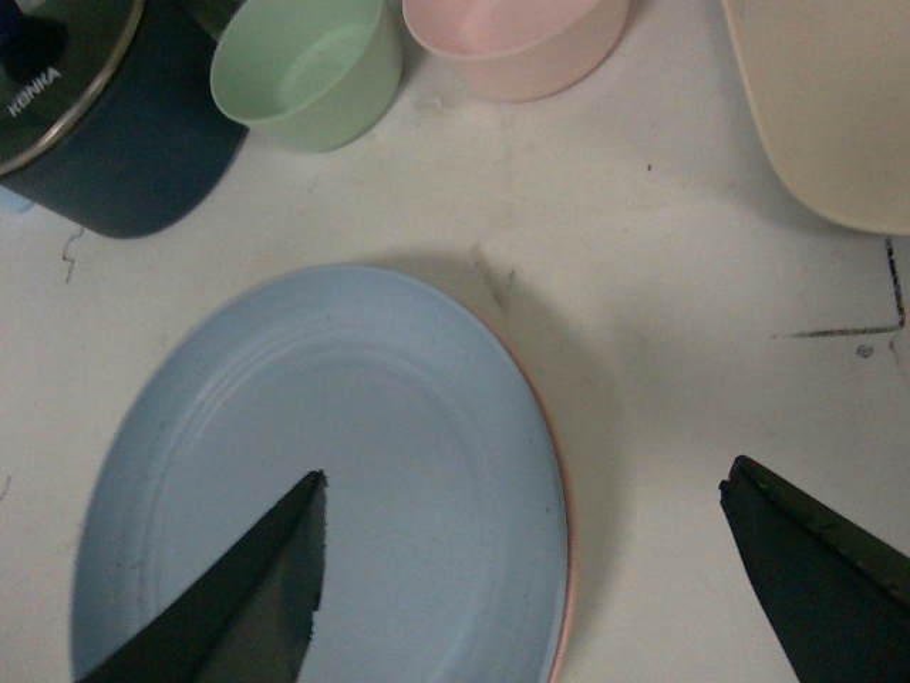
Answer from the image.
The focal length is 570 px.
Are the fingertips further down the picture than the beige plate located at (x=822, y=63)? yes
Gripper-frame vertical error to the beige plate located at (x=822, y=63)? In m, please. 0.056 metres up
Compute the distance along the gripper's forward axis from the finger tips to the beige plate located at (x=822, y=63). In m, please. 0.181 metres
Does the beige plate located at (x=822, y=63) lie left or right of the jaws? right
